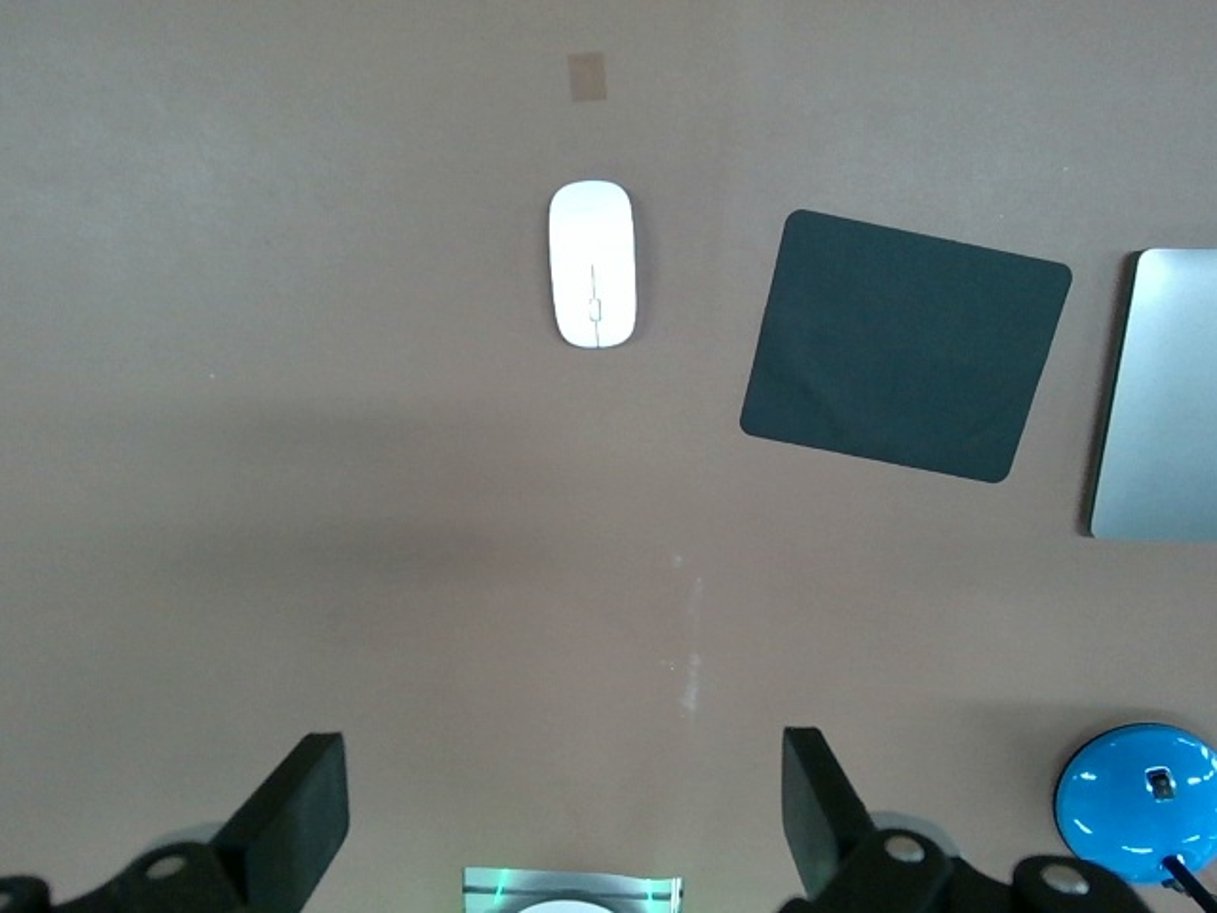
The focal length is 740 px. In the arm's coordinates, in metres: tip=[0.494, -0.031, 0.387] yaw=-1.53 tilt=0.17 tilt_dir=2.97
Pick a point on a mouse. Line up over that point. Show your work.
Mouse: pixel (590, 210)
Going straight down, the gripper lands at: (619, 413)
Offset right in the image ≈ -0.017 m
Offset up in the image ≈ 0.144 m
Image right, in the arm's axes = (cos(yaw), sin(yaw)) = (cos(-1.53), sin(-1.53)) = (0.041, -0.999)
Image up, in the arm's axes = (-sin(yaw), cos(yaw)) = (0.999, 0.041)
Move = offset right × image right + offset up × image up = -0.017 × (0.041, -0.999) + 0.144 × (0.999, 0.041) = (0.143, 0.023) m
Goal = tip + move = (0.494, -0.031) + (0.143, 0.023) = (0.637, -0.008) m
Distance to move = √(0.143² + 0.023²) = 0.145 m
Lined up before moving (within 0.02 m)? 0.145 ≥ 0.02, so no
